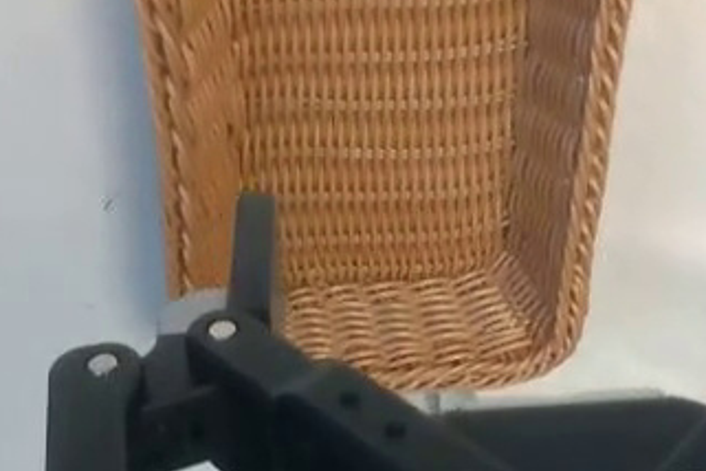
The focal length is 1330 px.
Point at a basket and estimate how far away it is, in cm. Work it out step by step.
Pixel: (381, 25)
Opposite edges: (155, 116), (610, 116)
Span in the image = 610 − 155 = 455 px
Real span ≈ 18.5 cm
Depth = focal length × real span / span in the image = 1330 × 18.5 / 455 = 54.1 cm
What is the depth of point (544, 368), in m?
0.644
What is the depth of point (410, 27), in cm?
57.0
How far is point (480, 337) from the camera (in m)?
0.656
